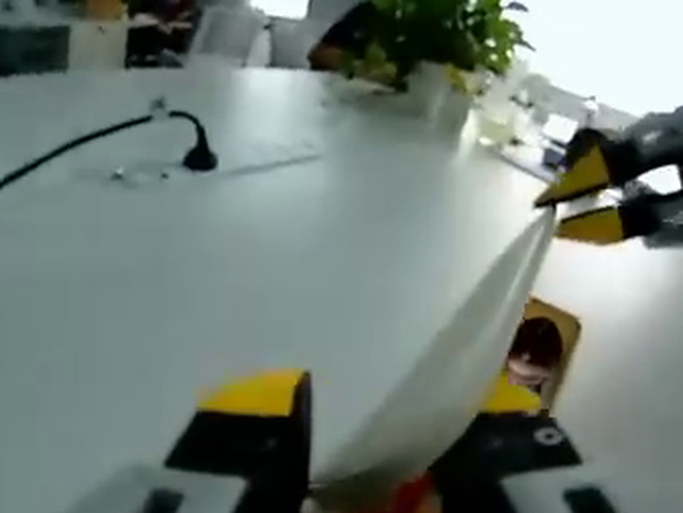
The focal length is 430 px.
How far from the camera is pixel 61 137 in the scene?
414mm

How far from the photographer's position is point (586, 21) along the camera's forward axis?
1.807 metres

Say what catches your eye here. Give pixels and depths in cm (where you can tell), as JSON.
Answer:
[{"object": "long pale case lid", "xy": [464, 343]}, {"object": "tray", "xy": [566, 318], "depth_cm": 26.3}, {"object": "power strip", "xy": [190, 153], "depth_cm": 41.0}, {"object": "potted plant", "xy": [433, 27], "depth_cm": 80.1}, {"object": "white table", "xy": [17, 312]}]

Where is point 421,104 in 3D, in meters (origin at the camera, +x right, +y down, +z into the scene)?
(0.175, -0.329, 0.876)

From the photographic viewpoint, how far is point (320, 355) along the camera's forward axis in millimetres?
236

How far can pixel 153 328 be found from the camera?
223 mm

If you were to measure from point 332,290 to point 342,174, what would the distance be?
234mm

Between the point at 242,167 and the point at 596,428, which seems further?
the point at 242,167

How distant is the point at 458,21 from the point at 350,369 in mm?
825

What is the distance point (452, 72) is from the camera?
0.802 meters

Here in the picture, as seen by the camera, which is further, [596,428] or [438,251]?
[438,251]

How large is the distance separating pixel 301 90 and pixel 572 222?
83.1cm

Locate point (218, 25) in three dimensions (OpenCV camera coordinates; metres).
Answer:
(-0.677, -1.184, 1.940)

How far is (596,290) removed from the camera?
0.356m

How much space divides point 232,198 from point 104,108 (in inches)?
13.20

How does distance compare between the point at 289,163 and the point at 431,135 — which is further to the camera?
the point at 431,135

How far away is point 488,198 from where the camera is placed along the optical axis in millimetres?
522

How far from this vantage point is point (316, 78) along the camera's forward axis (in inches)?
44.95
